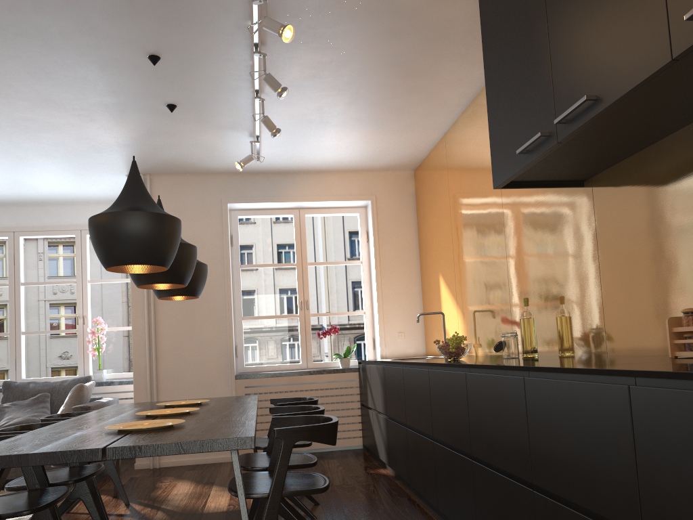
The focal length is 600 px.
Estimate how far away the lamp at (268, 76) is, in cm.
354.9
